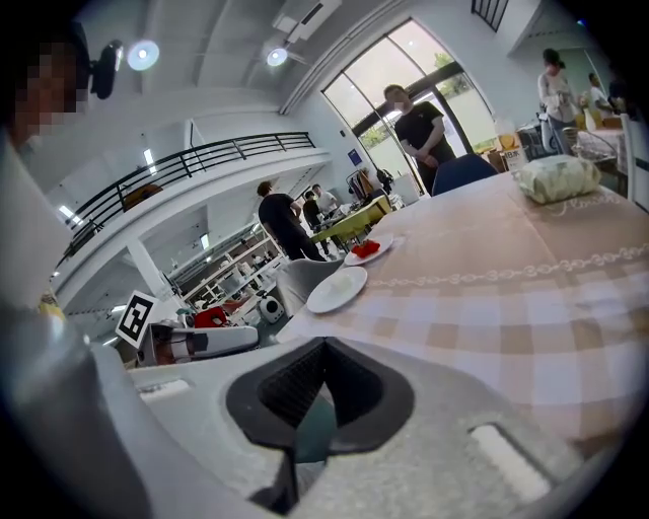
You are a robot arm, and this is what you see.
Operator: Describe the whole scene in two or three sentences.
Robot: A gripper with dark jaws faces a table covered with a beige and white checked cloth, which holds white plates, something red and a patterned soft-looking item. Behind it is a bright, high-ceilinged room with large windows, a balcony with a black railing, and shelves. Several people are standing around the room, some near other tables.
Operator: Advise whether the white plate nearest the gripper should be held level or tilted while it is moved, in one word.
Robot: Level
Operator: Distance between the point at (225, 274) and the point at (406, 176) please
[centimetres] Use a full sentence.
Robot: The point at (225, 274) and the point at (406, 176) are 445 centimeters apart.
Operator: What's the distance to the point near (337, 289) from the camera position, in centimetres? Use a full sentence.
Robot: The z-distance from the camera to the point near (337, 289) is 34 centimeters.
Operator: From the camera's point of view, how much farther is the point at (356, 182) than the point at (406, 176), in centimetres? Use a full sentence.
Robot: Measured from the camera, the point at (356, 182) sits behind the point at (406, 176) by 70 centimeters.
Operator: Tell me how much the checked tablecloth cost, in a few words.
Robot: Can't tell its price from the photo.
